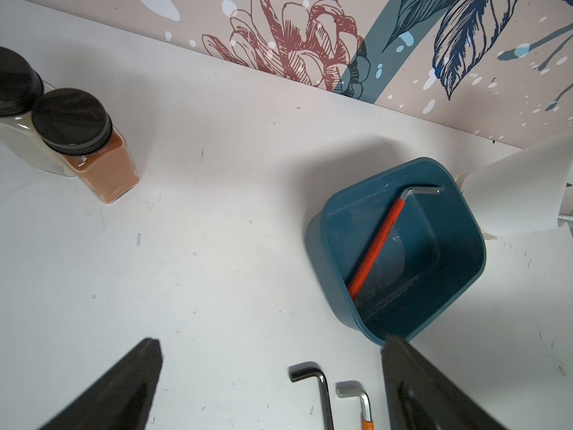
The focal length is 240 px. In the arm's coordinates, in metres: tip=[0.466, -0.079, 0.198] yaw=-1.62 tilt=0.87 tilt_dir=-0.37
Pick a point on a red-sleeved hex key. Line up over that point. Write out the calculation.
Red-sleeved hex key: pixel (379, 242)
Where the gripper would land: (214, 318)
Error right in the picture ≈ 0.215 m
Error up in the picture ≈ 0.088 m
Picture right, in the arm's axes = (cos(yaw), sin(yaw)) = (cos(-1.62), sin(-1.62)) = (-0.049, -0.999)
Picture up, in the arm's axes = (-sin(yaw), cos(yaw)) = (0.999, -0.049)
Move = error right * picture right + error up * picture up = 0.215 * (-0.049, -0.999) + 0.088 * (0.999, -0.049) = (0.077, -0.219) m
Target = tip + move = (0.466, -0.079) + (0.077, -0.219) = (0.543, -0.298) m
Length of the move = sqrt(0.077^2 + (-0.219)^2) = 0.232 m
Lined up to begin with (within 0.02 m)? 0.232 >= 0.02, so no
